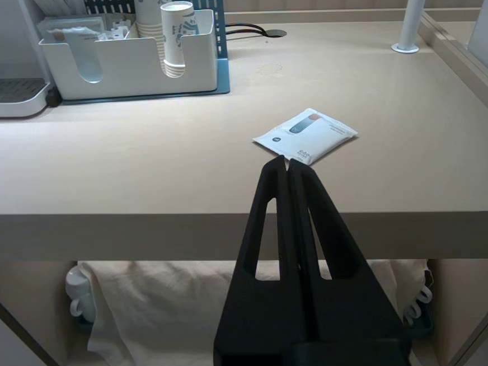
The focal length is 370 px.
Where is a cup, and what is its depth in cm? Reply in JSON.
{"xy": [177, 11], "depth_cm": 58.9}
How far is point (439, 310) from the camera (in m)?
0.78
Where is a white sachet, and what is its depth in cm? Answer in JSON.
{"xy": [311, 134], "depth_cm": 55.2}
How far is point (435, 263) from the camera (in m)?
0.78
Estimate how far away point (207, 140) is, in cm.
55.8
